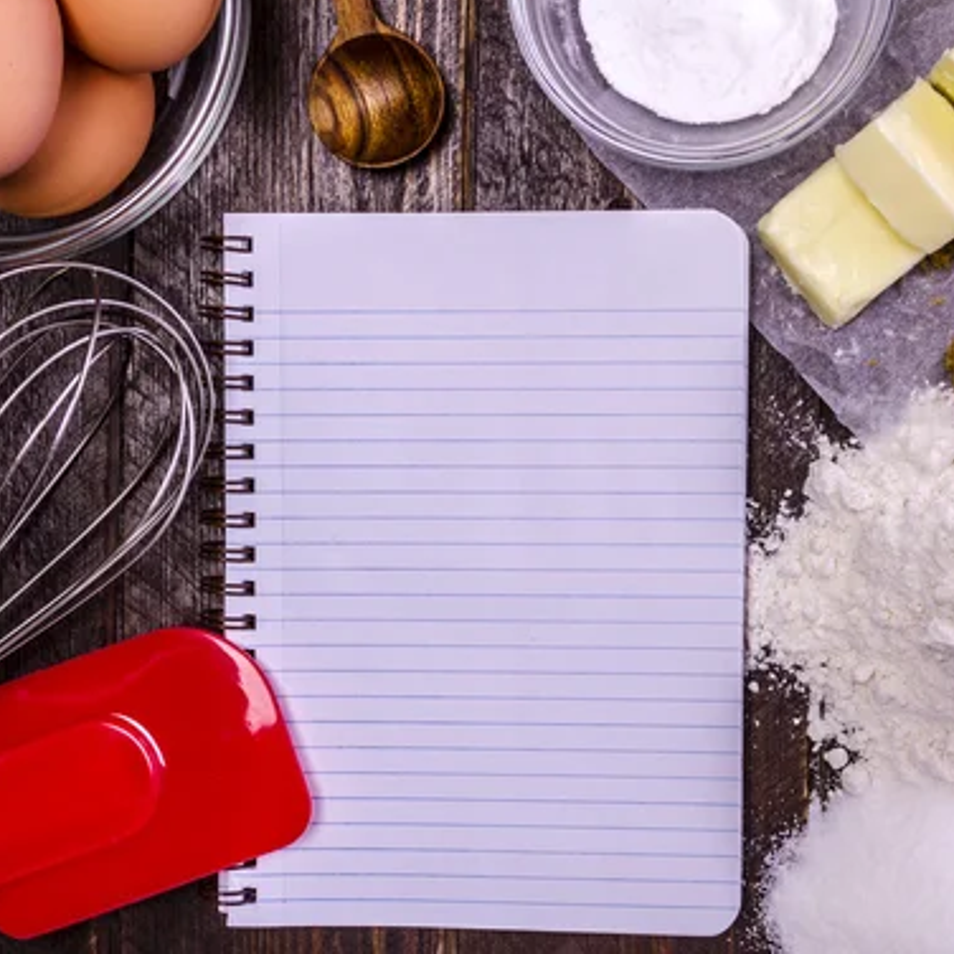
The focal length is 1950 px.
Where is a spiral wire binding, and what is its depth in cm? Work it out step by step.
Position in the image: (222, 475)
Edge pixels: (227, 237), (232, 907)
Size in pixels = sqrt((232 - 227)^2 + (907 - 237)^2) = 670 px
Real size ≈ 17.1 cm
Depth = focal length * real size / size in pixels = 1950 * 17.1 / 670 = 49.8 cm
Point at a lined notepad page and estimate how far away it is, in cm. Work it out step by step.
Position in the image: (501, 564)
Edge pixels: (480, 219), (521, 924)
Size in pixels = sqrt((521 - 480)^2 + (924 - 219)^2) = 706 px
Real size ≈ 17.8 cm
Depth = focal length * real size / size in pixels = 1950 * 17.8 / 706 = 49.2 cm
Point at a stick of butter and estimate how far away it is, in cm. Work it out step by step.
Position in the image: (836, 244)
Edge pixels: (790, 194), (876, 295)
Size in pixels = sqrt((876 - 790)^2 + (295 - 194)^2) = 133 px
Real size ≈ 3.2 cm
Depth = focal length * real size / size in pixels = 1950 * 3.2 / 133 = 46.9 cm
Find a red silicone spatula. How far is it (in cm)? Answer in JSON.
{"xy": [84, 787], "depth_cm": 49.3}
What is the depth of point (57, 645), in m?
0.503
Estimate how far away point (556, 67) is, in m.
0.479
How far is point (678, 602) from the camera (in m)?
0.489
